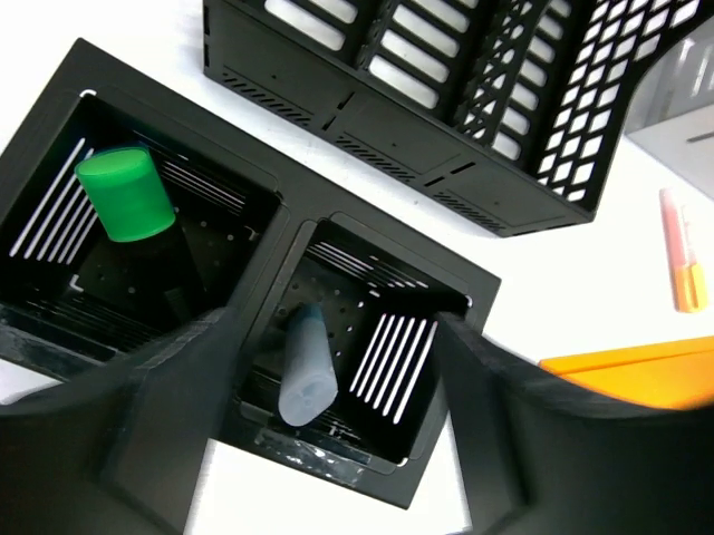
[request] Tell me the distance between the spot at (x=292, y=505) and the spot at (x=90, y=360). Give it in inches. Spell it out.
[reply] Eight inches
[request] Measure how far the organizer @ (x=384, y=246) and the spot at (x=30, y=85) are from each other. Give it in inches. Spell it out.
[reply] Nine inches
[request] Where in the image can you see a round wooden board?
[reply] Not in this picture
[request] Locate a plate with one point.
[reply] No plate visible
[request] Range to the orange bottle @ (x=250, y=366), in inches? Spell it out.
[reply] Not in the image
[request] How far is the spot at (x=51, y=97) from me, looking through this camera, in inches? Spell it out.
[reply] Six inches
